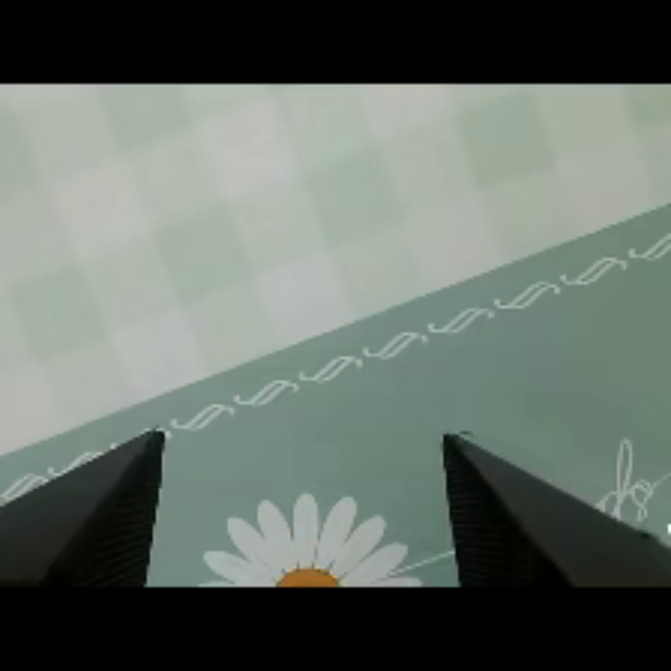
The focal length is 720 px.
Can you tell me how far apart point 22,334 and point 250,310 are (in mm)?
114

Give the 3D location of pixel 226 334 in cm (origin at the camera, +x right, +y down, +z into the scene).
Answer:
(-4.3, -0.6, 35.9)

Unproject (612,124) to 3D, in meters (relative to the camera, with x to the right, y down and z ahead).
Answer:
(0.144, -0.107, 0.344)

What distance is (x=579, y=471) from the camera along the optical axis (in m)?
0.37

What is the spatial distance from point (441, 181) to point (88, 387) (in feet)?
0.67

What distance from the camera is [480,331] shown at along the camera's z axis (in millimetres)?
360

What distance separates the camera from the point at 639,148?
0.35 meters

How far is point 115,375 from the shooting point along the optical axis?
362 mm

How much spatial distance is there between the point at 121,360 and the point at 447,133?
0.20m

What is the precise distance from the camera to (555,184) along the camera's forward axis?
13.73 inches

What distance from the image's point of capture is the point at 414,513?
375mm

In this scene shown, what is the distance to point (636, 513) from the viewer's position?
0.38 meters

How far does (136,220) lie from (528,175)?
191 mm

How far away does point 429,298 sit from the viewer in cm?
35.7

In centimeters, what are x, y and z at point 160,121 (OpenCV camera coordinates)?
(-7.2, -10.7, 34.2)

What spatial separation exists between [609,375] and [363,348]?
12.5 centimetres

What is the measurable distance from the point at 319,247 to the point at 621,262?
5.89 inches

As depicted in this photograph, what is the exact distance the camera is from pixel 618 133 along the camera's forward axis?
34.5 centimetres
